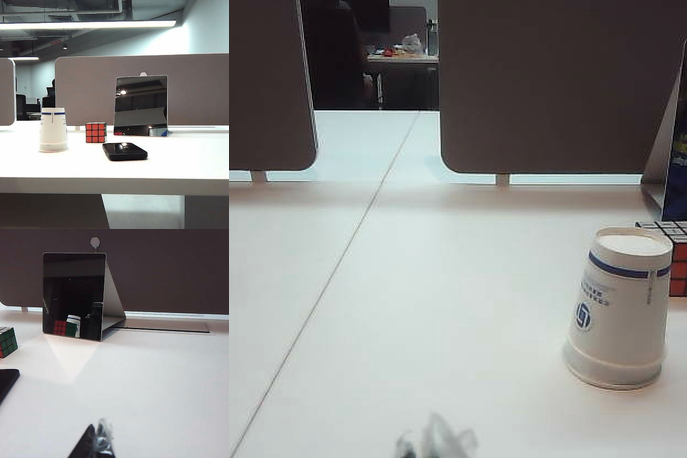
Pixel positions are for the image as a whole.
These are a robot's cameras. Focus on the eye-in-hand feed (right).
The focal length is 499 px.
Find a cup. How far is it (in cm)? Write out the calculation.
Location: (617, 307)
Opposite edges: (606, 387), (639, 225)
Span in the image = sqrt((639 - 606)**2 + (387 - 225)**2) = 165 px
True span ~ 12.0 cm
Depth = focal length * true span / span in the image = 499 * 12.0 / 165 = 36.3 cm
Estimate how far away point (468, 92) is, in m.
0.74
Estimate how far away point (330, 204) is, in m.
0.72
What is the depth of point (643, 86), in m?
0.74
